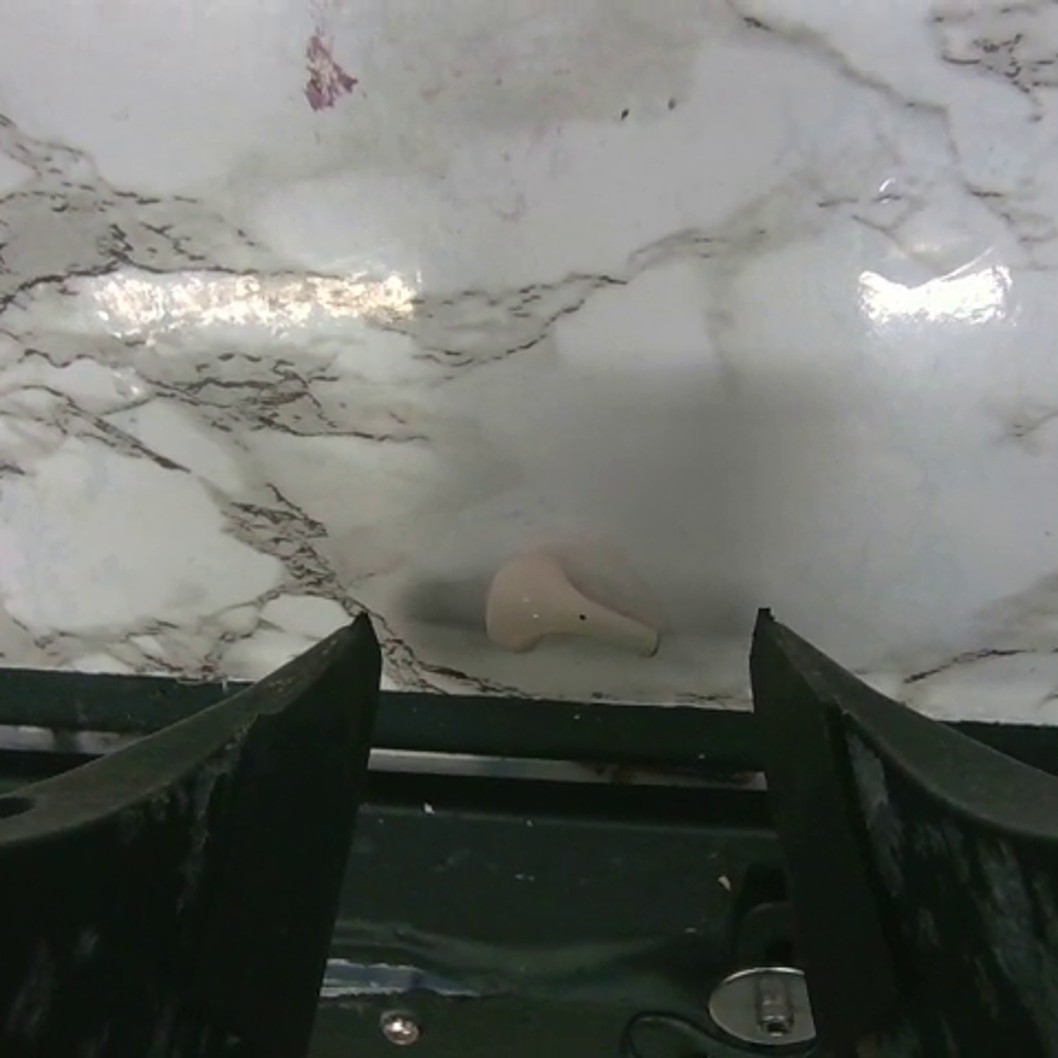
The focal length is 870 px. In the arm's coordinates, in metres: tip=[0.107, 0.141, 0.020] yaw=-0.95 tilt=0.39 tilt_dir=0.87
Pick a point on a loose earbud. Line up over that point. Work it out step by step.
Loose earbud: at (532, 602)
Where the gripper would land: (571, 613)
Offset right in the picture ≈ -0.007 m
Offset up in the picture ≈ 0.002 m
Picture right, in the arm's axes = (cos(yaw), sin(yaw)) = (cos(-0.95), sin(-0.95)) = (0.582, -0.813)
Picture up, in the arm's axes = (-sin(yaw), cos(yaw)) = (0.813, 0.582)
Move = offset right × picture right + offset up × picture up = -0.007 × (0.582, -0.813) + 0.002 × (0.813, 0.582) = (-0.002, 0.007) m
Target = tip + move = (0.107, 0.141) + (-0.002, 0.007) = (0.105, 0.148) m
Distance to move = √((-0.002)² + 0.007²) = 0.007 m
Lined up before the move (within 0.02 m)? 0.007 < 0.02, so yes
